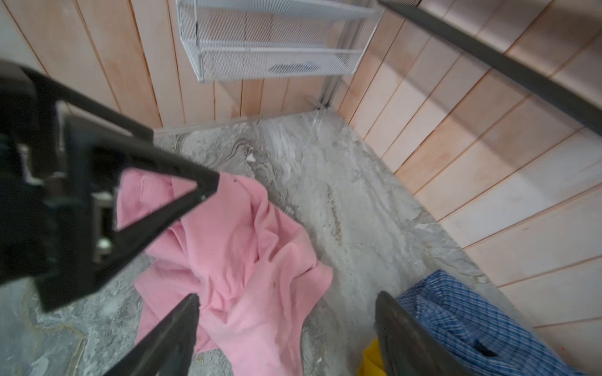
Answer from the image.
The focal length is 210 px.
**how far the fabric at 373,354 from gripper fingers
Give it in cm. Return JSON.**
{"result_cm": 24.7}

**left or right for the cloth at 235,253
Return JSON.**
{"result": "left"}

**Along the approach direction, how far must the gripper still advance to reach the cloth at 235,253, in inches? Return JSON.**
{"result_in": 5.0}

